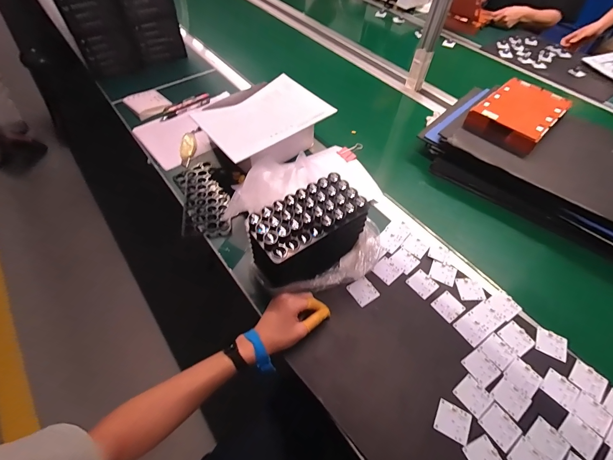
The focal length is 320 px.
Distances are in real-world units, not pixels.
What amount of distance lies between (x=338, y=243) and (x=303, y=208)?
12.1cm

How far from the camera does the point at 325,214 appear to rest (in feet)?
1.710

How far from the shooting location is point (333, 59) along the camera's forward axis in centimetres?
142.3

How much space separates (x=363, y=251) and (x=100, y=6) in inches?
34.62

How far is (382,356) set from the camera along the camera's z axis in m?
0.528

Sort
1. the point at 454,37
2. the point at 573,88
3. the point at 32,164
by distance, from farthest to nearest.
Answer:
the point at 32,164 → the point at 454,37 → the point at 573,88

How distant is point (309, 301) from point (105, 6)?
0.888 m

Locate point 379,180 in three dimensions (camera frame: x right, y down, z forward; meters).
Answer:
(0.292, -0.198, 1.278)

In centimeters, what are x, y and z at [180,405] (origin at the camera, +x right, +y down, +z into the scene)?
(-17.6, 24.4, 44.3)

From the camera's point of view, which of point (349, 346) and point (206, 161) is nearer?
point (349, 346)

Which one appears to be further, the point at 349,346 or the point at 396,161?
the point at 396,161

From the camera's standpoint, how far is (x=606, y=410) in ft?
1.577

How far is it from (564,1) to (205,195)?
1.700 meters

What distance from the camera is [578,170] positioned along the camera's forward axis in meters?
0.701

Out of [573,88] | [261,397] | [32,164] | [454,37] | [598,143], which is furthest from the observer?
[32,164]

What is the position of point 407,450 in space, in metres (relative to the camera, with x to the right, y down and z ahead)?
(0.145, 0.316, 0.455)

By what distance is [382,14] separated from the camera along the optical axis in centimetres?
134.6

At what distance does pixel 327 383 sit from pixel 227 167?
54.2 cm

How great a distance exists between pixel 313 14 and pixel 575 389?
7.336ft

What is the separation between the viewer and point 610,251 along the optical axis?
0.654 meters

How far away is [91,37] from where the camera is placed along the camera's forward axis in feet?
2.767

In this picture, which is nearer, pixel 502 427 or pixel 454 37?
pixel 502 427

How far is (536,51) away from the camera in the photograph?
1.219m
